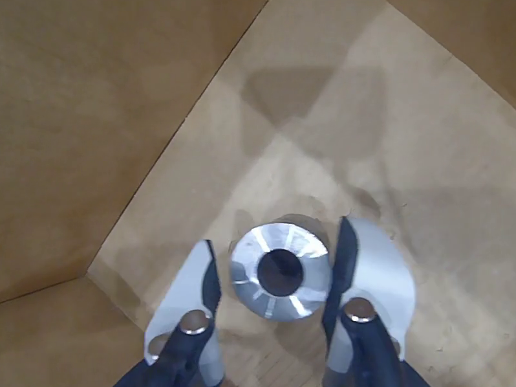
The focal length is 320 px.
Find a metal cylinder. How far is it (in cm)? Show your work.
Location: (281, 270)
Edges: (274, 221), (287, 320)
Size in the image = sqrt((287 - 274)^2 + (320 - 221)^2) = 100 px
Real size: about 3.9 cm
Distance = focal length * real size / size in the image = 320 * 3.9 / 100 = 12.5 cm
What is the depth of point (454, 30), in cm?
12.2
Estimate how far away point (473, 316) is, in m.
0.156
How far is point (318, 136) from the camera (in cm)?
15.5
